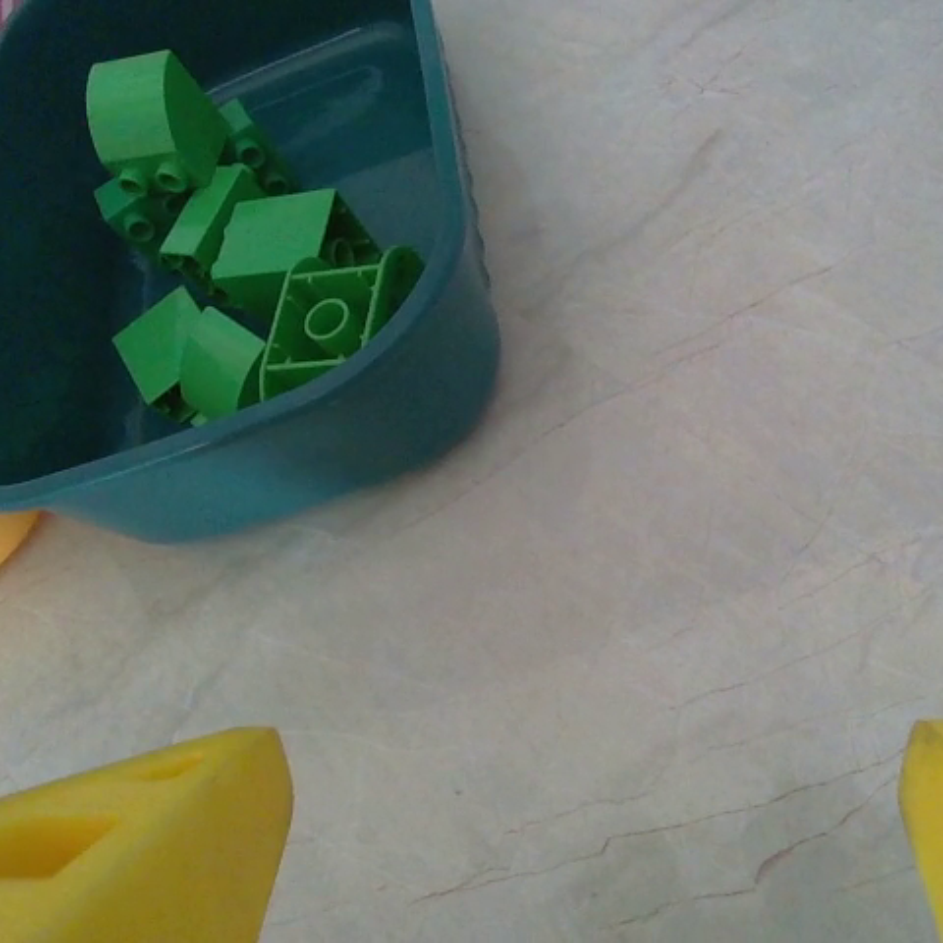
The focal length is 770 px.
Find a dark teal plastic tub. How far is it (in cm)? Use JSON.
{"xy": [342, 79], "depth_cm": 32.2}
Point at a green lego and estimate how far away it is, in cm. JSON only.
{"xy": [160, 132], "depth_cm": 24.9}
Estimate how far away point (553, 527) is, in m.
0.217
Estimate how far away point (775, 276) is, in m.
0.233
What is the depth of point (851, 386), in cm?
21.2
